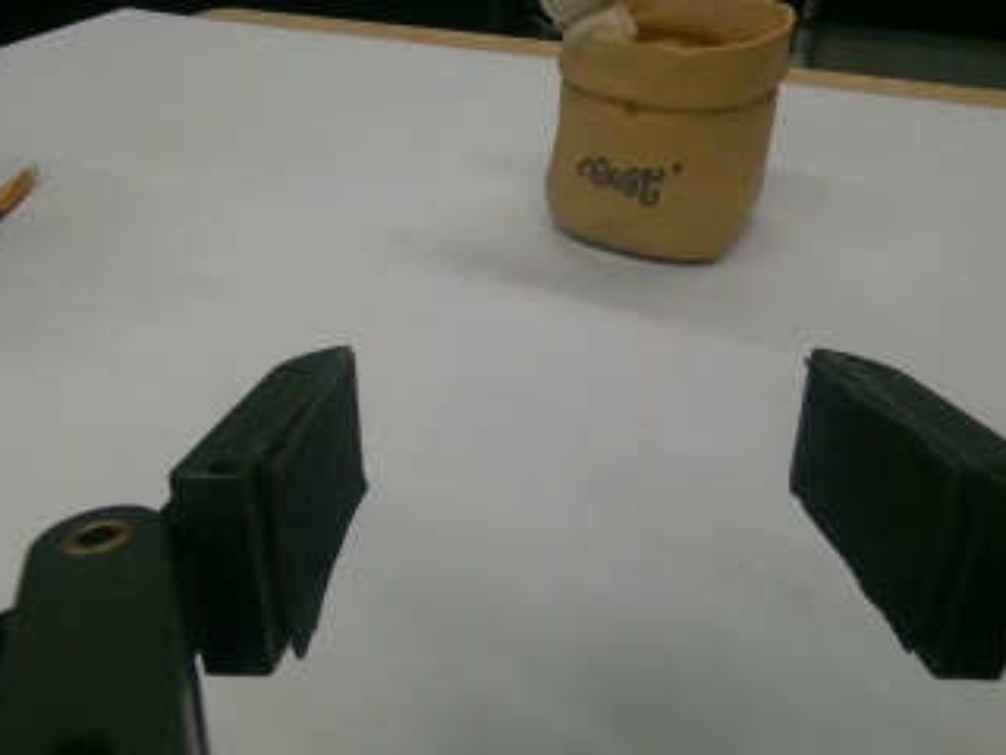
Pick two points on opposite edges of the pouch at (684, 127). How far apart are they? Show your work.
Actual size ≈ 7.2 cm
Opposite edges: (562, 118), (772, 134)
Size in pixels = √((772 − 562)² + (134 − 118)²) = 211 px
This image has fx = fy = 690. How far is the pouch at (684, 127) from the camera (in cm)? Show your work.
Distance = focal length × actual size / size in pixels = 690 × 7.2 / 211 = 23.5 cm
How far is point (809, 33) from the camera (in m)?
1.48
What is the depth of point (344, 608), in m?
0.16
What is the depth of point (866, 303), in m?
0.23
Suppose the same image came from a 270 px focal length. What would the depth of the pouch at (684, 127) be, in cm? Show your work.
Distance = focal length × actual size / size in pixels = 270 × 7.2 / 211 = 9.2 cm
